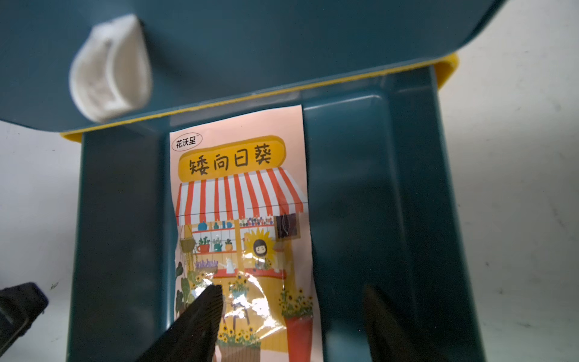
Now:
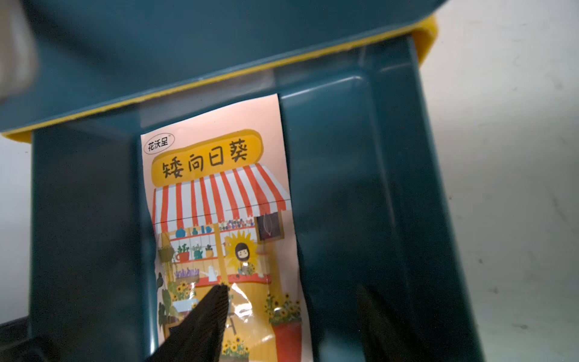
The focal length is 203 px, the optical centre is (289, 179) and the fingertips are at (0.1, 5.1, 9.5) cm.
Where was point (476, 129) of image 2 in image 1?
[484, 144]
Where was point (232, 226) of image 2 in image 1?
[252, 223]
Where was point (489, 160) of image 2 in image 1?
[495, 172]
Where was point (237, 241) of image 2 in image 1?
[255, 238]
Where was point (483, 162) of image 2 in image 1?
[490, 174]
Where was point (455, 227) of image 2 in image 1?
[463, 231]
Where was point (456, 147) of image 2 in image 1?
[466, 159]
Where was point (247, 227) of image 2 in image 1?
[266, 225]
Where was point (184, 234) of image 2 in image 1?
[206, 227]
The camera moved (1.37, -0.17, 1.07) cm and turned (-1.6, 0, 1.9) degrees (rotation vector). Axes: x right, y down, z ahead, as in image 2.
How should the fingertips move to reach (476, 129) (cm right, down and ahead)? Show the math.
In image 1: (484, 144)
Lens distortion: small
With the camera's turn undone = (484, 144) rotated by (1.6, 0, -1.9) degrees = (484, 132)
Disparity in x = 484 - 476 = 8 px, too small to triangulate
Depth by eye ≈ 11.6 cm
Right of the camera ≈ 10.7 cm
Down from the camera ≈ -2.7 cm
From the fingertips = (right, down, depth) - fingertips = (10.7, -2.7, 11.6) - (0.1, 5.1, 9.5) = (10.6, -7.8, 2.1) cm
Would the fingertips close on that exact spot? no
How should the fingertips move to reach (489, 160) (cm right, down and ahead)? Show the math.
In image 1: (495, 172)
Lens distortion: small
With the camera's turn undone = (495, 172) rotated by (1.6, 0, -1.9) degrees = (495, 159)
Disparity in x = 495 - 489 = 6 px, too small to triangulate
Depth by eye ≈ 11.3 cm
Right of the camera = (x - centre x) × depth / focal length = (489 - 289) × 11.3 / 203 = 11.1 cm
Down from the camera = (y - centre y) × depth / focal length = (160 - 179) × 11.3 / 203 = -1.1 cm
From the fingertips = (right, down, depth) - fingertips = (11.1, -1.1, 11.3) - (0.1, 5.1, 9.5) = (11.0, -6.2, 1.8) cm
Would the fingertips close on that exact spot? no
